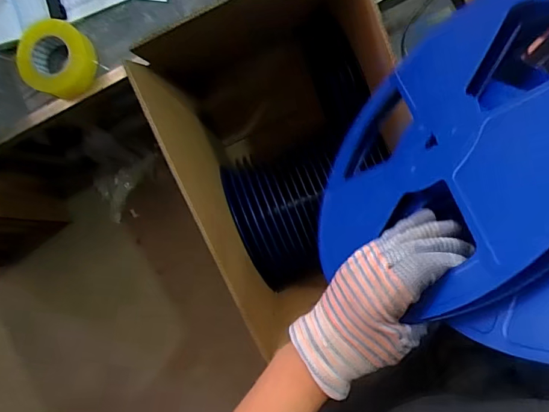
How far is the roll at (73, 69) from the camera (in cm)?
78.7
